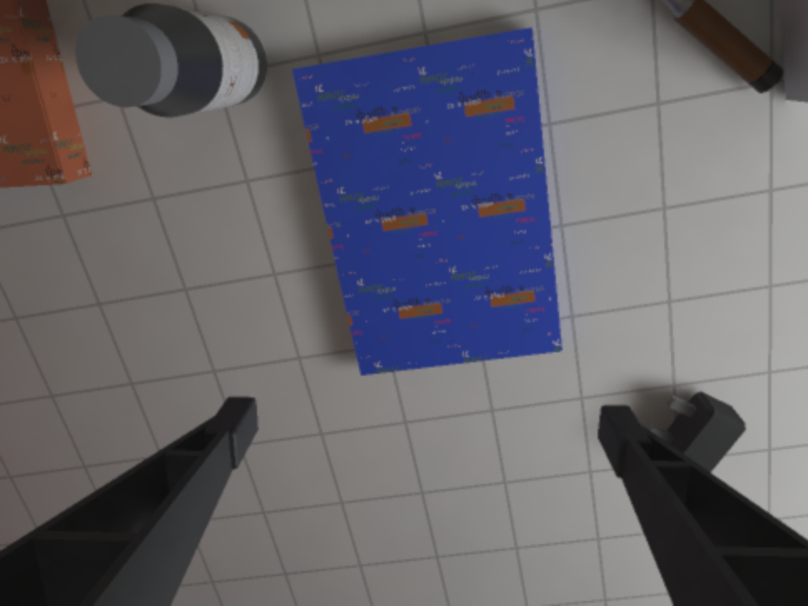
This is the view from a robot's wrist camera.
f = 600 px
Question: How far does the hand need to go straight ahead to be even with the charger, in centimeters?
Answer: 16.4 cm

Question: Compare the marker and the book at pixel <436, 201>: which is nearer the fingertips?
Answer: The book

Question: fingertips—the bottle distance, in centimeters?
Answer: 15.9 cm

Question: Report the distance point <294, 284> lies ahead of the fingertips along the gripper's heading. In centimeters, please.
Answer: 19.3 cm

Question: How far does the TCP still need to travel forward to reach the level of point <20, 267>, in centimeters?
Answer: 19.8 cm

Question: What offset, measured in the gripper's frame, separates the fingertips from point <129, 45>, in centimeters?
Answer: 10.3 cm left, 9.4 cm up, 8.4 cm forward

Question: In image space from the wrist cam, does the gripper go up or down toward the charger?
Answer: Down

